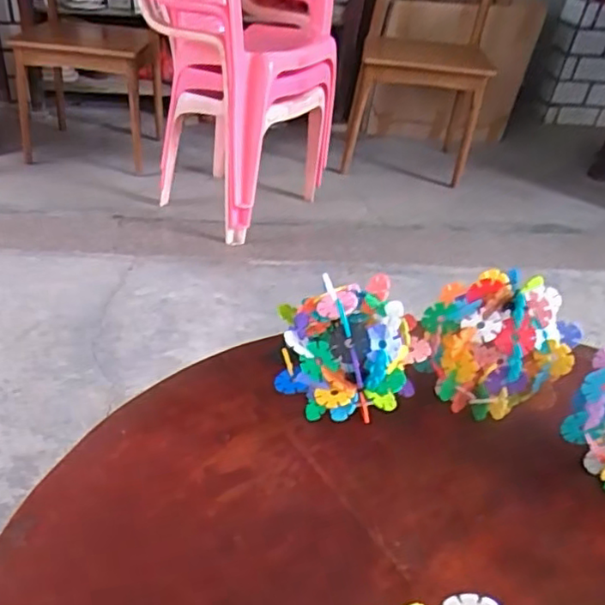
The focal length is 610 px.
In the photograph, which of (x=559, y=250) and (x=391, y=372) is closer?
(x=391, y=372)

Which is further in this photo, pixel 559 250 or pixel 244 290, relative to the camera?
pixel 559 250

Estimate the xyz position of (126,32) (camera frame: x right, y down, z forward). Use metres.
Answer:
(-0.598, -0.891, 2.103)

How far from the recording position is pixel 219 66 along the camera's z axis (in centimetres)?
166.7

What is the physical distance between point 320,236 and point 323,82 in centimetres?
41.8

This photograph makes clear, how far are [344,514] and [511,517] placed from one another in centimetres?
12.8

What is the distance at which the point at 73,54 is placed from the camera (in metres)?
1.90

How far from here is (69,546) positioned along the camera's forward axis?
386 mm

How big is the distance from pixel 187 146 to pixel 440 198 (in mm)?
910

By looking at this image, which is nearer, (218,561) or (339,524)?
(218,561)

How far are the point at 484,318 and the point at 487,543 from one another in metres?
0.18

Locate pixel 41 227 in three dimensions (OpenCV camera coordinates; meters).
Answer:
(-0.768, -0.217, 1.737)

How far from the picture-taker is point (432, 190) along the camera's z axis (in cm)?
221.4

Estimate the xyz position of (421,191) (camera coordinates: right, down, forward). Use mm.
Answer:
(387, -357, 2200)

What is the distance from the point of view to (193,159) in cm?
224.4

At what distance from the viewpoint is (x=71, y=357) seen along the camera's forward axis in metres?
1.32

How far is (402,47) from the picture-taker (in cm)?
245.4

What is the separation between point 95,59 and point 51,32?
0.36m

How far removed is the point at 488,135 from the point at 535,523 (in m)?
2.25

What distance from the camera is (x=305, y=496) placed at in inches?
18.21

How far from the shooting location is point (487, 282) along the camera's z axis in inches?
21.05

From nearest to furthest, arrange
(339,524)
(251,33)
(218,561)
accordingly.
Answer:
(218,561), (339,524), (251,33)

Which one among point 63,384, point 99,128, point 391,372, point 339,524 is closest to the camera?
point 339,524
